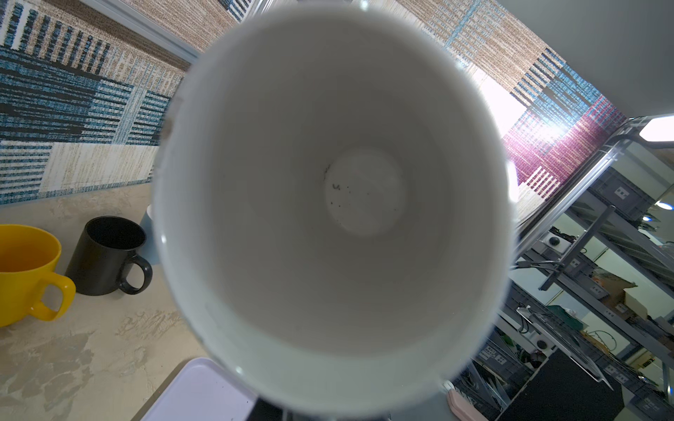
Query: What's the camera's distance to the black cup seen at 107,255?
Result: Depth: 14.1 inches.
Query: which is deeper pixel 57,44 or pixel 118,28
Result: Pixel 118,28, it's more distant.
Query: Pixel 450,407 nearer to the lens than pixel 64,112?
Result: no
Query: Which is further into the scene, pixel 127,316 or pixel 577,191?
Result: Pixel 577,191 is farther.
Query: How far away from the viewer does pixel 101,113 sit?
Result: About 19.5 inches from the camera.
Query: What distance separates pixel 118,28 from the black cup seen at 107,255?
Result: ~15.1 inches
